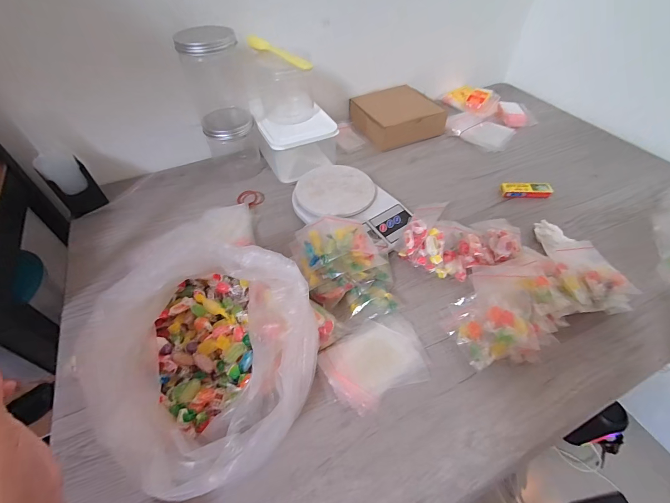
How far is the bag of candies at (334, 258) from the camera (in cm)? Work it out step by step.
Edges: (292, 253), (386, 253)
True size ≈ 12.5 cm
Size in pixels = 386 - 292 = 94 px
Focal length ≈ 320 px
Distance from the camera = focal length × true size / size in pixels = 320 × 12.5 / 94 = 42.6 cm
